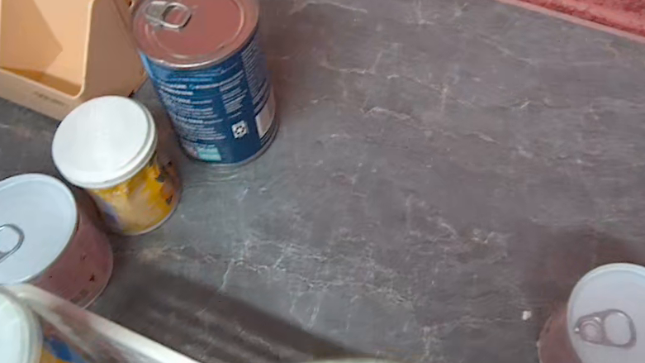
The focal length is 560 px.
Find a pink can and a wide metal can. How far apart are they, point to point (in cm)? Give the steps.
Pink can: pixel (26, 236), depth ≈ 34.9 cm
Wide metal can: pixel (196, 18), depth ≈ 37.5 cm
Gap in the image plane ≈ 16.8 cm
Depth gap = 37.5 - 34.9 = 2.6 cm
Straight-line distance = sqrt(gap in the image plane^2 + depth gap^2) = sqrt(16.8^2 + 2.6^2) = 17.0 cm
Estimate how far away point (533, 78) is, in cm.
48.8
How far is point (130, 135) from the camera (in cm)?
36.9
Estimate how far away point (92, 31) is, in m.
0.41
